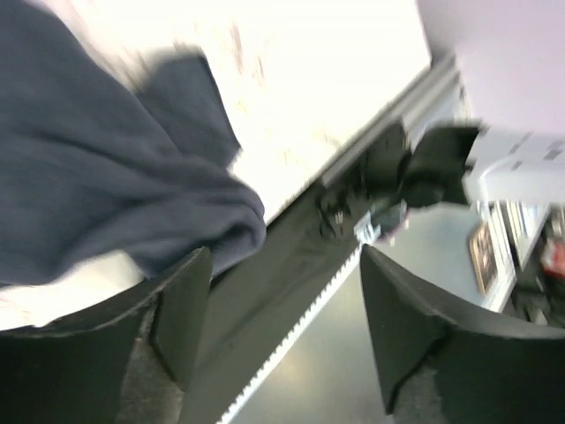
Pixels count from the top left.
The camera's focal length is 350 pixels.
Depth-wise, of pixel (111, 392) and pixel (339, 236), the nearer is pixel (111, 392).
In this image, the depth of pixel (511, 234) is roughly 0.835 m.
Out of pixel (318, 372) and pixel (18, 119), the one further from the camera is pixel (318, 372).
